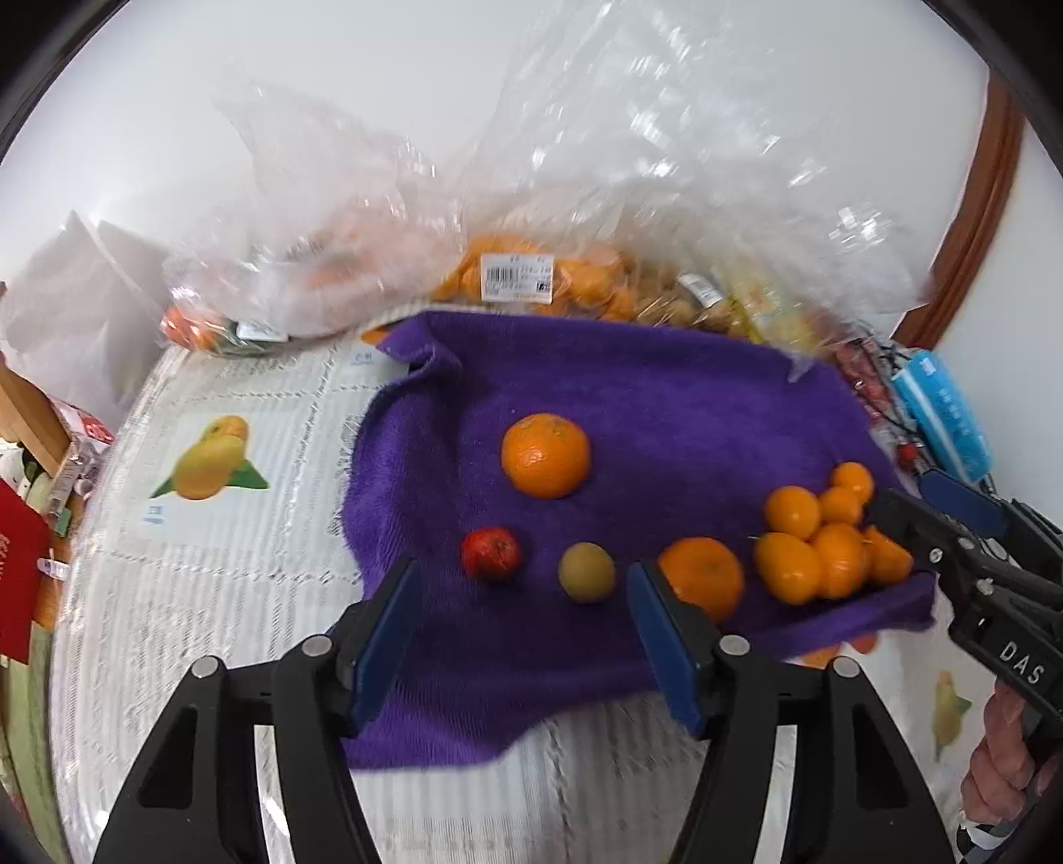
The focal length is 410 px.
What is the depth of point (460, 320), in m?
0.231
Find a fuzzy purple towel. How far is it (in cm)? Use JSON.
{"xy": [665, 411], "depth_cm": 25.4}
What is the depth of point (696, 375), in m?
0.273
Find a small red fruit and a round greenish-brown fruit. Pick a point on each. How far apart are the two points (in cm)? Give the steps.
Small red fruit: at (490, 552), depth ≈ 16.3 cm
Round greenish-brown fruit: at (586, 572), depth ≈ 16.3 cm
Offset in the image plane ≈ 4.0 cm
Depth offset = 16.3 − 16.3 = 0.0 cm
Straight-line distance = √(offset in the image plane² + depth offset²) = √(4.0² + 0.0²) = 4.0 cm
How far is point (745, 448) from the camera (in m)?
0.245
